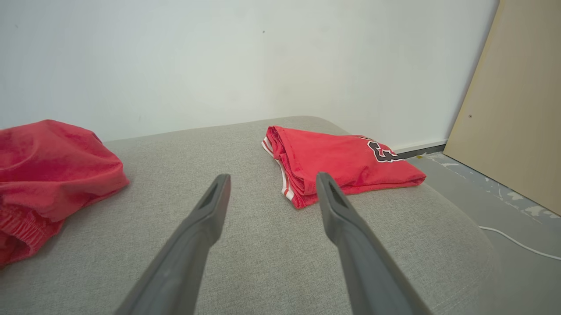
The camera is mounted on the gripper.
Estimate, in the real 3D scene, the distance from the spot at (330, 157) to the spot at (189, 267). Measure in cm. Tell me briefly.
Measured in 3D, the distance from the spot at (330, 157) to the spot at (189, 267) is 26.0 cm.

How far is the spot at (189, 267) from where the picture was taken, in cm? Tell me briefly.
Measured from the camera, the spot at (189, 267) is 6.5 cm away.

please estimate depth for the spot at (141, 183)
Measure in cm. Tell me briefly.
The z-distance from the camera to the spot at (141, 183) is 29.6 cm.

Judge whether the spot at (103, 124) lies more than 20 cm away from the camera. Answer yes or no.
Yes

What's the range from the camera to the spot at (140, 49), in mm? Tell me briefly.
Relative to the camera, the spot at (140, 49) sits at a depth of 529 mm.

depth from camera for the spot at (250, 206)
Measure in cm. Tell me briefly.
Along the camera's viewing axis, the spot at (250, 206) is 26.7 cm out.

